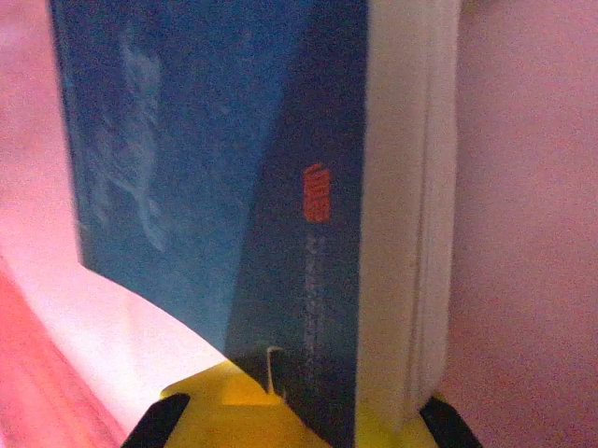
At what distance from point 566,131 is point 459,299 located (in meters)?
0.05

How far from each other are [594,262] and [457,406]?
5.3 cm

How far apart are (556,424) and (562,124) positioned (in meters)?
0.07

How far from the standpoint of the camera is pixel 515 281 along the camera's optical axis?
0.310ft

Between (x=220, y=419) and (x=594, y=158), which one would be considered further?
(x=594, y=158)

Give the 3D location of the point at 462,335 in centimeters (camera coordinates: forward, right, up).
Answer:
(10.1, 4.6, -3.1)

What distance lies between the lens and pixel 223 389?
0.225 feet

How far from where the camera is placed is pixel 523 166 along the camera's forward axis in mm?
88

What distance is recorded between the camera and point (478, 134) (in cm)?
9.0

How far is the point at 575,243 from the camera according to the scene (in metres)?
0.09

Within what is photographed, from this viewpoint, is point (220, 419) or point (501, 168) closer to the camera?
point (220, 419)

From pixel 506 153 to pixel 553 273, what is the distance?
0.03 m

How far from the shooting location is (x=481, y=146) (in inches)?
3.56

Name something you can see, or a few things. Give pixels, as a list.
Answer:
- blue book (223,187)

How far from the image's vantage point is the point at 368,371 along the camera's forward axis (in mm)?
73

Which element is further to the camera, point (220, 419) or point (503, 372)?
point (503, 372)

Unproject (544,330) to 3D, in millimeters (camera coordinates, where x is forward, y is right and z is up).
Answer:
(93, 63, -27)

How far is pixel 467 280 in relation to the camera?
0.10 m
